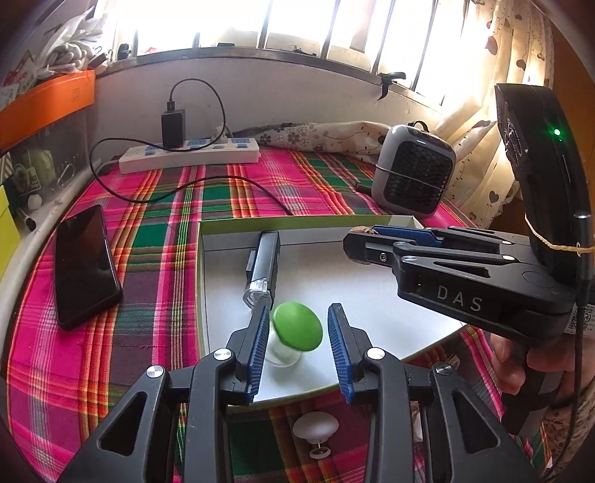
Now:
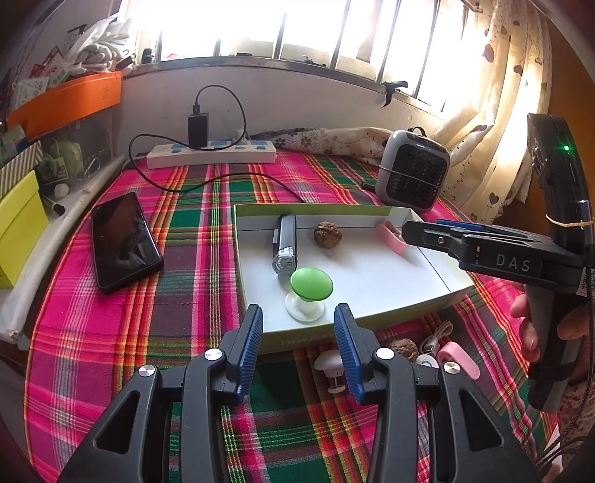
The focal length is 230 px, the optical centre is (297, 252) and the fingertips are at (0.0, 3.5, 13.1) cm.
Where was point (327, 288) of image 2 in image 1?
[313, 334]
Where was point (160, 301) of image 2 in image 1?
[118, 343]
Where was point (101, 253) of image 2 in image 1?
[61, 280]
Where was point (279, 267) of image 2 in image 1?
[253, 302]
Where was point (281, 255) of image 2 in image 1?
[253, 290]
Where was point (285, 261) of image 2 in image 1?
[258, 296]
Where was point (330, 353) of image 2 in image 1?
[314, 417]
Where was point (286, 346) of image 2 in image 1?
[263, 403]
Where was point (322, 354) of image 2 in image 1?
[305, 416]
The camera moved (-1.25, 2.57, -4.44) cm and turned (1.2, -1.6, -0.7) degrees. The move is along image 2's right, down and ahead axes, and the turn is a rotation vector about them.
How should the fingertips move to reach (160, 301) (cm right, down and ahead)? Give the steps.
Match in image 1: (118, 343)
Lens distortion: too large to triangulate
Depth by eye ~ 16.8 cm
Right of the camera ~ -11.8 cm
Down from the camera ~ 4.2 cm
From the fingertips = (right, down, depth) - fingertips = (-11.8, 4.2, 16.8) - (0.0, 3.5, 13.1) = (-11.8, 0.7, 3.7) cm
Between the fingers? no
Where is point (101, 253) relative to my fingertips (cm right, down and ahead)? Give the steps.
Match in image 1: (61, 280)
Lens distortion: too large to triangulate
Depth by eye ~ 17.5 cm
Right of the camera ~ -20.6 cm
Down from the camera ~ 0.2 cm
From the fingertips = (right, down, depth) - fingertips = (-20.6, 0.2, 17.5) - (0.0, 3.5, 13.1) = (-20.6, -3.3, 4.4) cm
Between the fingers? no
